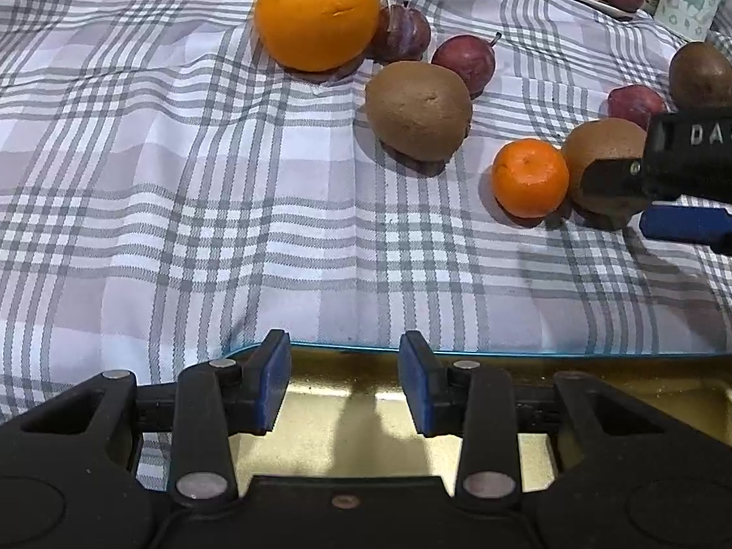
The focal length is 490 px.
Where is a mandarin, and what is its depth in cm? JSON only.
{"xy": [531, 177], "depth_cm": 21.9}
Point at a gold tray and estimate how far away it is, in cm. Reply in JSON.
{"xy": [723, 404], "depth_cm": 20.6}
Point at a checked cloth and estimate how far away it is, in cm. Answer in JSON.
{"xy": [83, 195], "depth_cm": 21.9}
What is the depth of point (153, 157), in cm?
22.8
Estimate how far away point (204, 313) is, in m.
0.194
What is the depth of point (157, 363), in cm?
18.2
